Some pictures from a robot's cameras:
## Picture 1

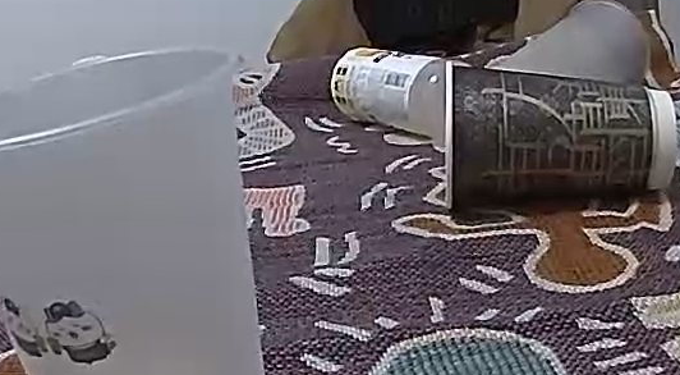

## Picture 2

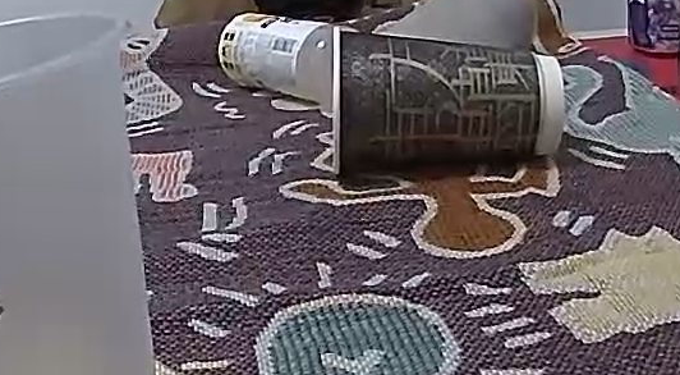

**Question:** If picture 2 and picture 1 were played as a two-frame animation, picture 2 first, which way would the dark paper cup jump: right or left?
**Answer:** Right

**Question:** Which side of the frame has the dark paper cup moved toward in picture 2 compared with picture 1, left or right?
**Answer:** Left

